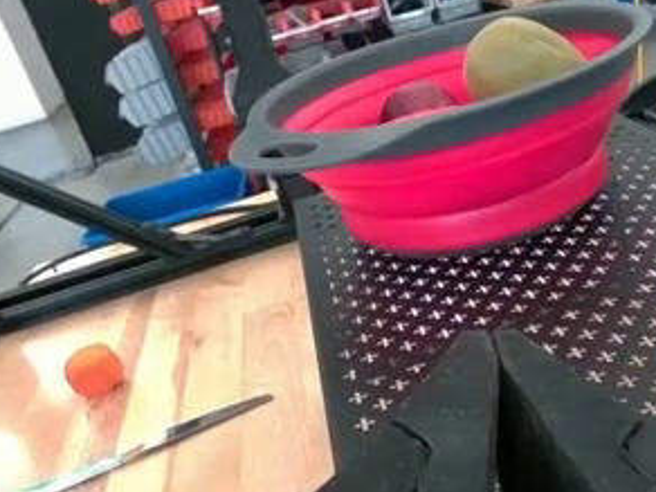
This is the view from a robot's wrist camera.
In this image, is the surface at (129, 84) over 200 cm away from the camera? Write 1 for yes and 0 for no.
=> 1
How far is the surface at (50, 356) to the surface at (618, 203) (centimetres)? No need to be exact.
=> 57
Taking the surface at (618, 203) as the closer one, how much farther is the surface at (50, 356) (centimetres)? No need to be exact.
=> 38
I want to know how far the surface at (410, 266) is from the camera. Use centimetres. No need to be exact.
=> 34
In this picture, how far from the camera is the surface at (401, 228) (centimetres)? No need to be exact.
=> 33
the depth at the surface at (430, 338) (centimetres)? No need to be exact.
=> 29
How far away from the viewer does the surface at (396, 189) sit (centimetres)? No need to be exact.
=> 30
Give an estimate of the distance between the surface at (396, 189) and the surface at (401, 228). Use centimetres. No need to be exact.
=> 3
